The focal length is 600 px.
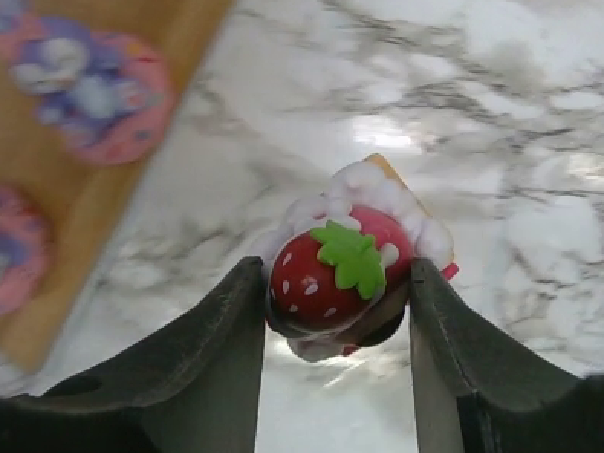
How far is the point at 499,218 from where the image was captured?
267 millimetres

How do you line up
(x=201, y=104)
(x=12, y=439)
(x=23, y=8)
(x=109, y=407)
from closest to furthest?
(x=12, y=439) < (x=109, y=407) < (x=23, y=8) < (x=201, y=104)

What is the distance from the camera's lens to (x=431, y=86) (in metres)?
0.271

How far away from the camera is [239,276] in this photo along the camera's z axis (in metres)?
0.133

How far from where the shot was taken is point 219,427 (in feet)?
0.305

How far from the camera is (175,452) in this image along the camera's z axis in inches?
2.85

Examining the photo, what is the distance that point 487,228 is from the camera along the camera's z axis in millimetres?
269

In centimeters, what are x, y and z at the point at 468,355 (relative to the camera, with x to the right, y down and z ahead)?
(2.4, 1.9, 8.5)

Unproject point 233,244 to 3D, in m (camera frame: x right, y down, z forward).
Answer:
(-0.033, 0.008, 0.301)

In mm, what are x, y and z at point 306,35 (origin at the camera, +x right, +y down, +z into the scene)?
(2, -91, 285)

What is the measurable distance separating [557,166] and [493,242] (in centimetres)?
4.5

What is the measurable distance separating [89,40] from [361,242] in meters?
0.184

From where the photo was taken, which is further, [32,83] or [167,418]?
[32,83]

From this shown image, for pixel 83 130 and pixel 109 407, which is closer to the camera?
pixel 109 407

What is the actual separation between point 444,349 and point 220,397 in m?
0.034

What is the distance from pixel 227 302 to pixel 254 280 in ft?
0.054

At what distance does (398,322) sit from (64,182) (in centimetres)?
21.7

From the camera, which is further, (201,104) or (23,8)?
(201,104)

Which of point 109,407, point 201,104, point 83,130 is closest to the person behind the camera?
point 109,407

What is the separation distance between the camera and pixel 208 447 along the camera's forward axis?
0.286 ft

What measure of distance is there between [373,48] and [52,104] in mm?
145

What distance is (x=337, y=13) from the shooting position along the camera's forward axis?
0.280 m

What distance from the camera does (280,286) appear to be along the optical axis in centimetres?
13.5
